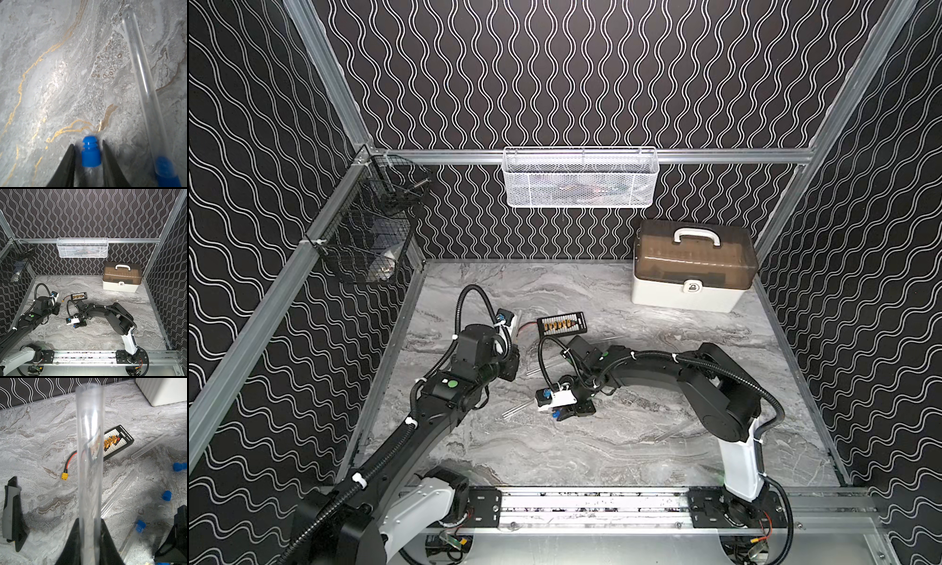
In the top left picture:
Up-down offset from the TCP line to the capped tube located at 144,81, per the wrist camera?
Up: 2.0 inches

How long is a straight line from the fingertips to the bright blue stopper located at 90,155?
0.3 inches

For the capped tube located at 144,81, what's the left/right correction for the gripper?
Right: 2.1 inches

